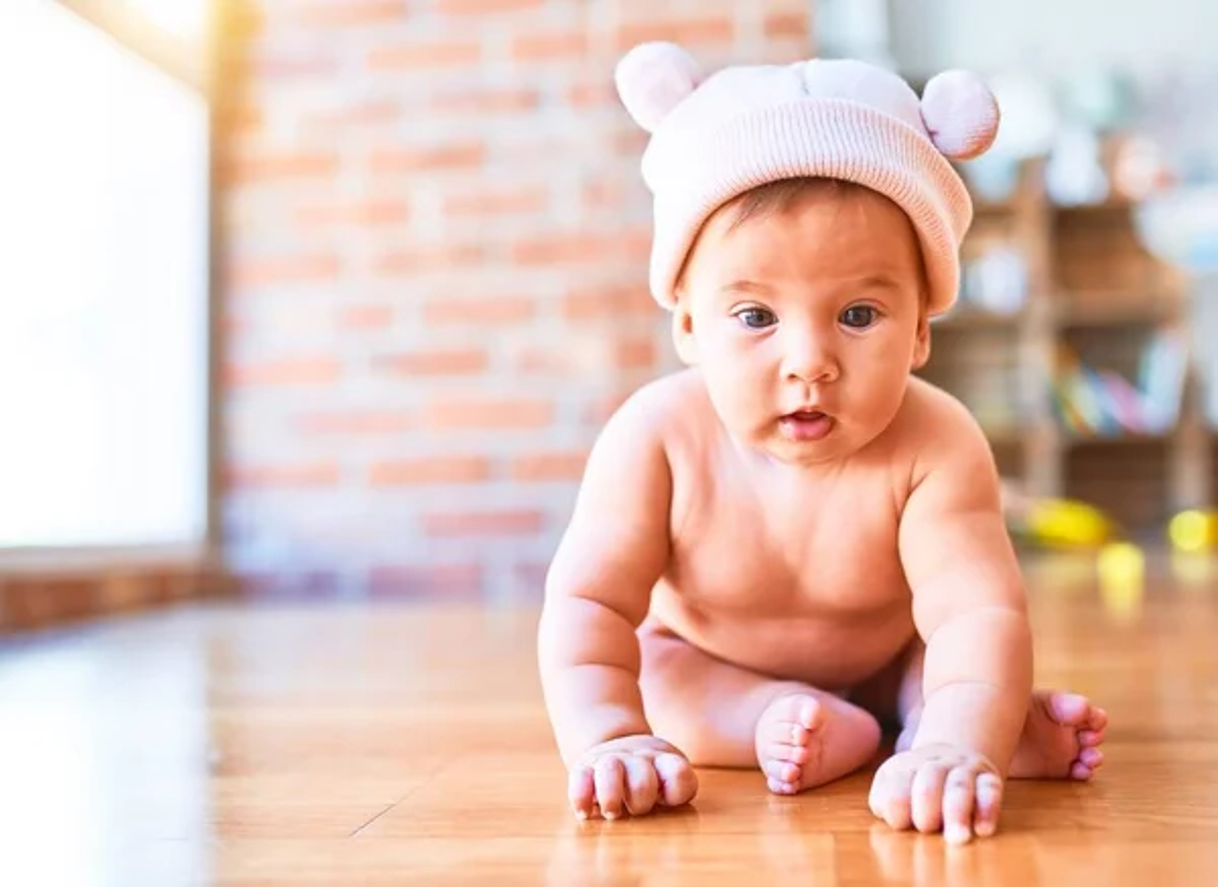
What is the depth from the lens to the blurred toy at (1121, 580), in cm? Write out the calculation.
Edges: (1121, 541), (1121, 619)
Physical span across the view ≈ 17.4 cm
Span in pixels = 619 - 541 = 78 px
Focal length ≈ 1410 px
Depth = focal length * physical span / span in pixels = 1410 * 17.4 / 78 = 314.5 cm
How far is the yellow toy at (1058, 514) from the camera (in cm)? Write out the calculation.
Edges: (1001, 498), (1115, 532)
Physical span across the view ≈ 39.0 cm
Span in pixels = sqrt((1115 - 1001)^2 + (532 - 498)^2) = 119 px
Depth = focal length * physical span / span in pixels = 1410 * 39.0 / 119 = 462.1 cm
